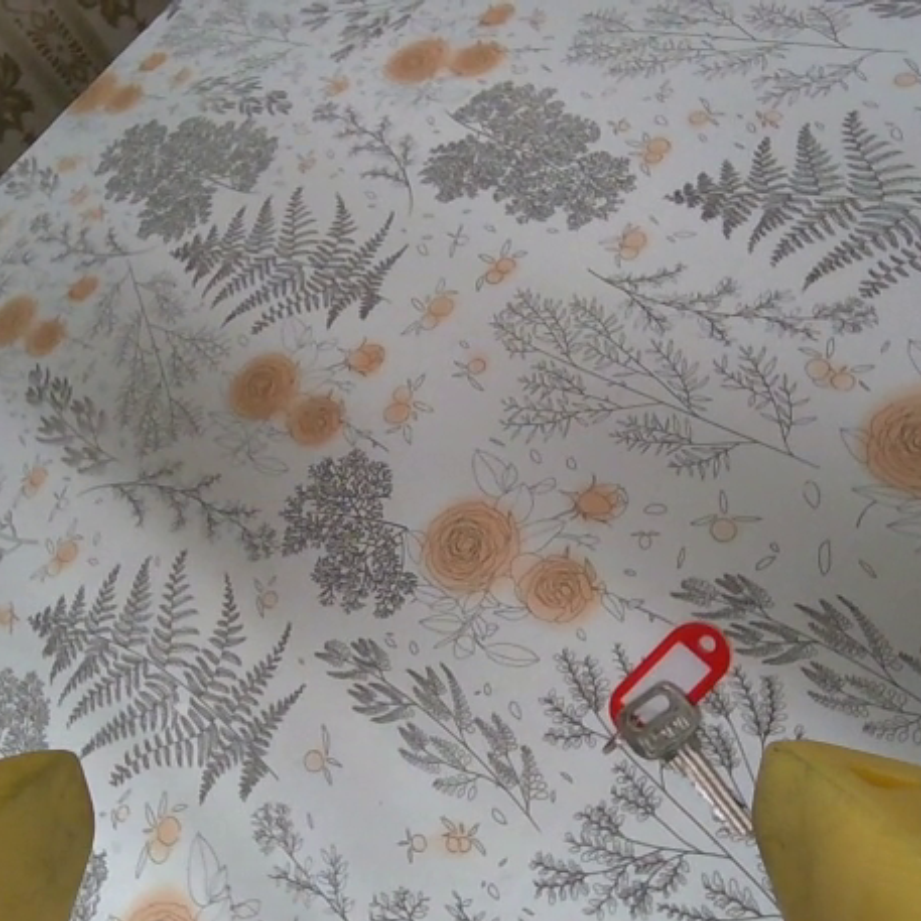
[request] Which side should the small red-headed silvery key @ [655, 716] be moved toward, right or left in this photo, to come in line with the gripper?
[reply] Left.
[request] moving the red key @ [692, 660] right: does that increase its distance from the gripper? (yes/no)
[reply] Yes.
